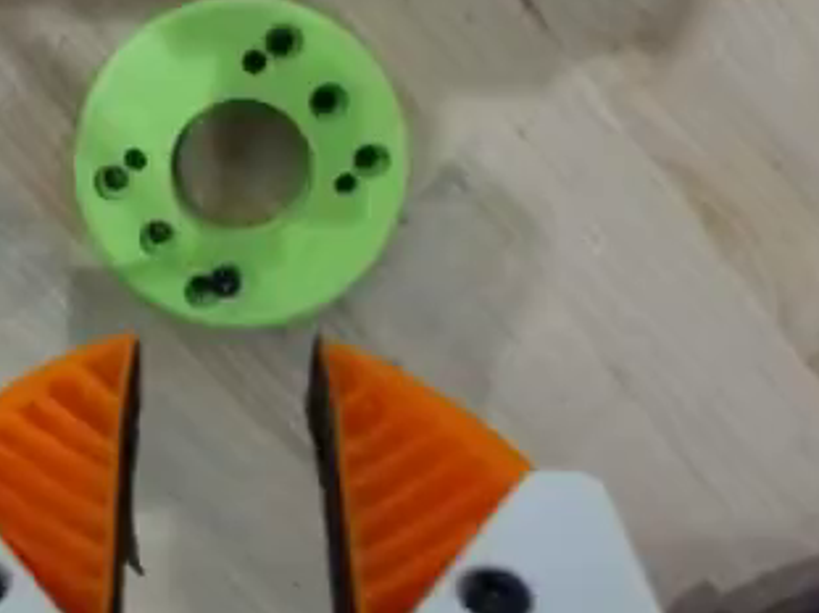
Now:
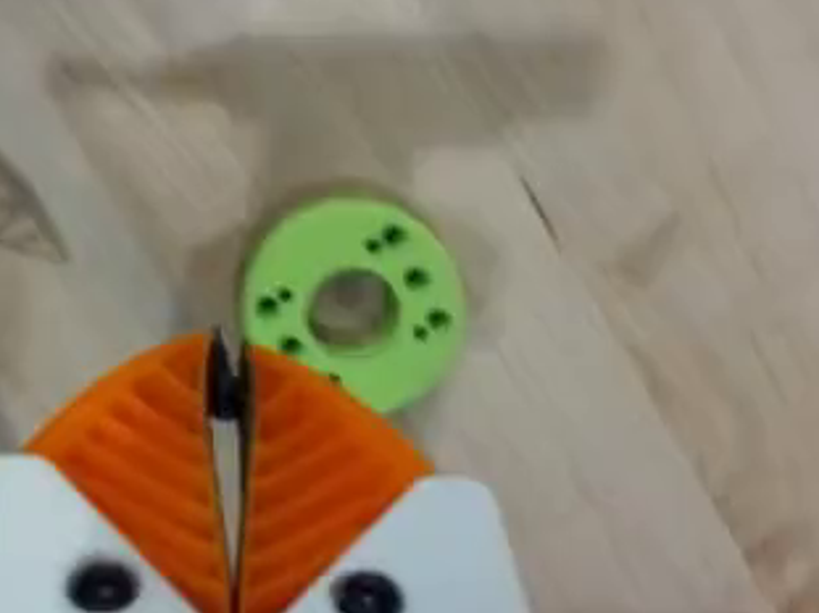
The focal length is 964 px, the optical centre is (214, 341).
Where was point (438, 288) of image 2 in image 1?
[363, 110]
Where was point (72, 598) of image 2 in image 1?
on the gripper
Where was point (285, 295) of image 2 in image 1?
[137, 160]
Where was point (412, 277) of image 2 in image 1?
[320, 101]
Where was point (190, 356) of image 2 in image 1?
moved
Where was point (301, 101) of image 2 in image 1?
out of view
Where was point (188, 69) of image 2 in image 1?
out of view
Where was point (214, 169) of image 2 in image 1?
out of view
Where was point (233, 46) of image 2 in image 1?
out of view
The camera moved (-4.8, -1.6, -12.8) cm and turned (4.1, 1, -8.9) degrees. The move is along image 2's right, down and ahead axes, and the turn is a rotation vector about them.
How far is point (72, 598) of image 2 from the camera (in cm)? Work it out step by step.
In image 1: it moves with the camera, so can't triangulate
Estimated depth ≈ 13.9 cm
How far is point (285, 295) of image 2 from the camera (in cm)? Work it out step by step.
In image 1: (137, 160)
Lens distortion: small
Corrected for the turn = (137, 160) rotated by (-4.1, -1, 8.9) degrees = (144, 219)
Disparity in x = 144 - 285 = -141 px
Pixels from centre = 144 - 214 = -70 px
Depth = (focal length * move right - pixels from centre * move ahead) / disparity = (964 * (-4.8) - (-70) * (-12.8)) / (-141) = (-4627.2 - 896) / (-141) = -5523.2 / (-141) = 39.2 cm
